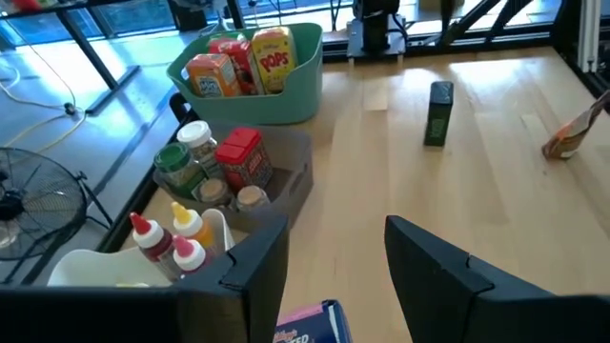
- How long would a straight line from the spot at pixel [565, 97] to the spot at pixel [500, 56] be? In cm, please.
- 16.4 centimeters
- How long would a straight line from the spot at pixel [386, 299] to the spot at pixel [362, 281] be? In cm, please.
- 3.3 centimeters
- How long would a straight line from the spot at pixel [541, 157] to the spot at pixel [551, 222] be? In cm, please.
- 11.4 centimeters
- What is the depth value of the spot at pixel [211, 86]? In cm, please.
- 55.8 centimeters
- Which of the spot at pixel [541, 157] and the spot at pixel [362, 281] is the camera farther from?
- the spot at pixel [541, 157]
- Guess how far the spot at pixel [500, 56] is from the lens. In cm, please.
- 62.6 centimeters
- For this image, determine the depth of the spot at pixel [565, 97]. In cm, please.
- 51.2 centimeters
